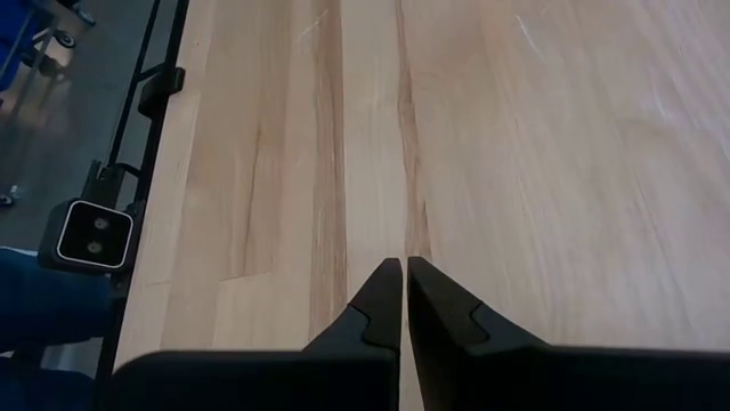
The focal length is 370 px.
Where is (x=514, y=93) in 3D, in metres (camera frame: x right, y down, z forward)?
(0.079, -0.061, 0.195)

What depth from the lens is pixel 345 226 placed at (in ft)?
0.693

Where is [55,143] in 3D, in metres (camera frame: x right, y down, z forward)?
(-2.129, -0.440, 2.491)

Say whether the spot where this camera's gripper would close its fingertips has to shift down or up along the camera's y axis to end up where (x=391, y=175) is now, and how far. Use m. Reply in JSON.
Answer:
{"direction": "up", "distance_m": 0.037}

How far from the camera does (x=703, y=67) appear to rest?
0.161 meters

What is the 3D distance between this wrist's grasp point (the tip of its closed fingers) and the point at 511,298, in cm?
7.8

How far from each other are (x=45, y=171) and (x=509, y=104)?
3.128 m

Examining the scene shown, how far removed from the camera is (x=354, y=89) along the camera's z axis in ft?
0.804

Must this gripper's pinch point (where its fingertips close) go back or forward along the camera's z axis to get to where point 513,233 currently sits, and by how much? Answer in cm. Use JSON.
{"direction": "forward", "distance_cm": 6.2}

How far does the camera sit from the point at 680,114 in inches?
6.23

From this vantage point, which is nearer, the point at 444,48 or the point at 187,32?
the point at 444,48

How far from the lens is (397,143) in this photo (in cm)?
21.5

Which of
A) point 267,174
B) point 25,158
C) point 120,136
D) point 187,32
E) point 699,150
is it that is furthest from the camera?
point 25,158

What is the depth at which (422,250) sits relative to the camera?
187 millimetres

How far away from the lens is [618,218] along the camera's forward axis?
6.09 inches

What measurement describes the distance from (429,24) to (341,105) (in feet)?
0.252

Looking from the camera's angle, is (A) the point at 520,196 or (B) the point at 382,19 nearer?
(A) the point at 520,196

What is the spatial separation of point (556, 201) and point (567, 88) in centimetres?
6.1

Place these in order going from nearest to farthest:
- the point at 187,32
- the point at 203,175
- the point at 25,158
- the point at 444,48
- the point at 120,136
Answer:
the point at 444,48, the point at 203,175, the point at 187,32, the point at 120,136, the point at 25,158

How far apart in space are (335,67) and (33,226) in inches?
110.28

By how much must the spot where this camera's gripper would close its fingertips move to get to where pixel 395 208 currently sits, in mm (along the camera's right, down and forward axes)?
(5, -18, 93)

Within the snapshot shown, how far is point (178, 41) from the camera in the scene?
374mm

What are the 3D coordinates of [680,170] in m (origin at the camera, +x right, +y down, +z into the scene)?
(0.130, -0.015, 0.151)

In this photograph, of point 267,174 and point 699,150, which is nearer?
point 699,150

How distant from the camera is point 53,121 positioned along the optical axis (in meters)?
2.627
